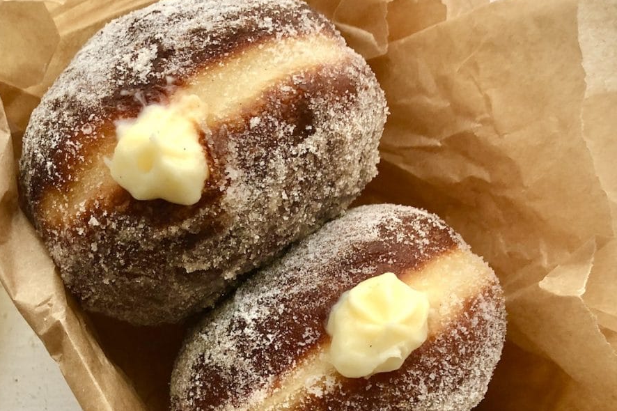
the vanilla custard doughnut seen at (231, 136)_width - 8.7 cm
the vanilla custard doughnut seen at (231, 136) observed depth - 29.2 cm
